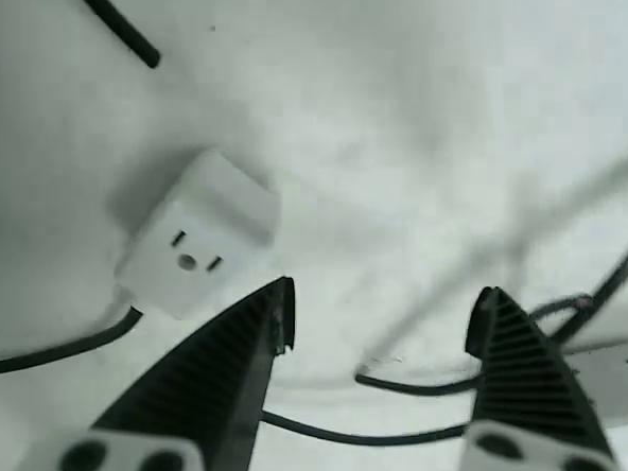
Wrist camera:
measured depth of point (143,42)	13 centimetres.
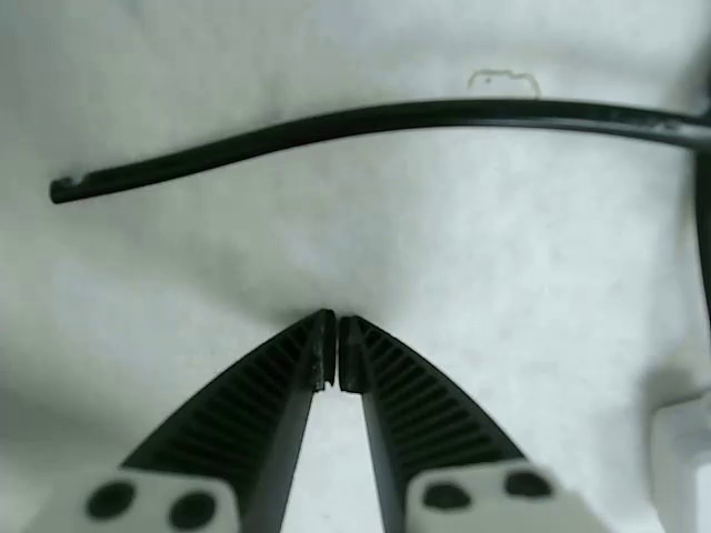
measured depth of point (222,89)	10 centimetres.
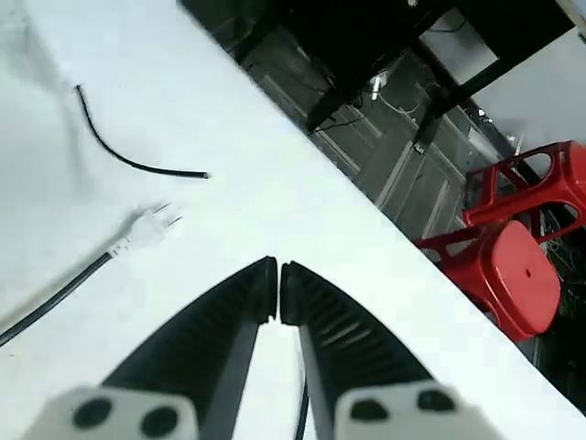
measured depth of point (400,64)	209 centimetres.
